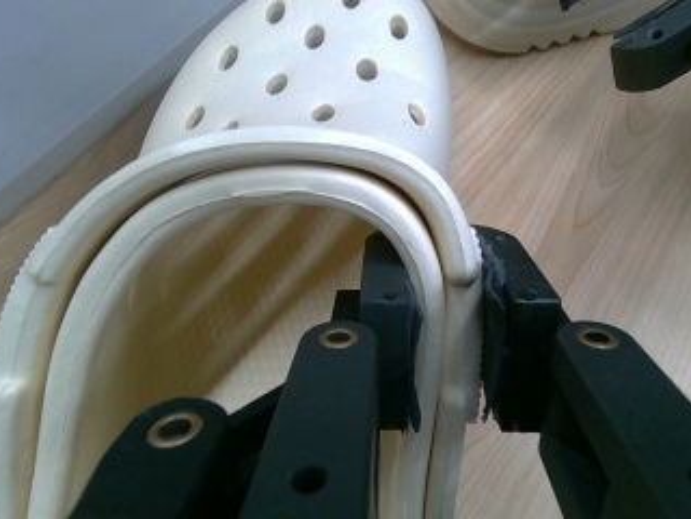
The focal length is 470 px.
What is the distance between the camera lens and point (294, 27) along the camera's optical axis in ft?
0.431

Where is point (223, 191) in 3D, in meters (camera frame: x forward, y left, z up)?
(0.086, 0.022, 0.012)

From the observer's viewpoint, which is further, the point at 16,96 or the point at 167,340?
the point at 16,96

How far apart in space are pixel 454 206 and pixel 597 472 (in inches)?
1.92

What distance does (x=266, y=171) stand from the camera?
0.280 ft

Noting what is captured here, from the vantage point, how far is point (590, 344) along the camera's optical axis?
0.224 ft

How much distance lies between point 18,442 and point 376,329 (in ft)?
0.226

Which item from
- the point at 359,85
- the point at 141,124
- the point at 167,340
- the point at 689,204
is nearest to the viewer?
the point at 359,85

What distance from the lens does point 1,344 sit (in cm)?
8.9

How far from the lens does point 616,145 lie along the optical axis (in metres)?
0.237

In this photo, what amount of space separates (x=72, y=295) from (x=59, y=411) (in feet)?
0.071

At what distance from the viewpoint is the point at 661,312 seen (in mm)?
204

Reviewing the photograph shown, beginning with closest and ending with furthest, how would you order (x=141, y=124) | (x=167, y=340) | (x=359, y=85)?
(x=359, y=85) < (x=167, y=340) < (x=141, y=124)

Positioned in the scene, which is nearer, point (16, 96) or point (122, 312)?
point (122, 312)

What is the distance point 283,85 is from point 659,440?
110 mm

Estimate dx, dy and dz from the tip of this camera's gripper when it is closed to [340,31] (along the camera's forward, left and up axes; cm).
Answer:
(1.9, 2.2, 7.0)

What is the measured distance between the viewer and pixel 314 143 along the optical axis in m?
0.083

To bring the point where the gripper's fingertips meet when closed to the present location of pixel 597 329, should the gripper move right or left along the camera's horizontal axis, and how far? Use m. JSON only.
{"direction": "right", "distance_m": 0.019}

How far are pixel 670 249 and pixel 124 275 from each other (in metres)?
0.239

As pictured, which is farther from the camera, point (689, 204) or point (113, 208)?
point (689, 204)

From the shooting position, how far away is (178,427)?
6.2cm

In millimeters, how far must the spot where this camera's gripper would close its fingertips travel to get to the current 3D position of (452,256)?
26

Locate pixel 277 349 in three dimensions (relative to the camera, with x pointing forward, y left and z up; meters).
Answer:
(0.169, 0.024, -0.032)

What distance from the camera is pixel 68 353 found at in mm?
90

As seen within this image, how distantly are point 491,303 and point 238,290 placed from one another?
0.350ft

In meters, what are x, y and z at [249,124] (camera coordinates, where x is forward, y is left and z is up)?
(0.108, 0.021, 0.031)

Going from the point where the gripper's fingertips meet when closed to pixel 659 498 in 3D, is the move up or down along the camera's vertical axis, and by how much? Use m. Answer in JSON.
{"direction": "down", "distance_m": 0.017}
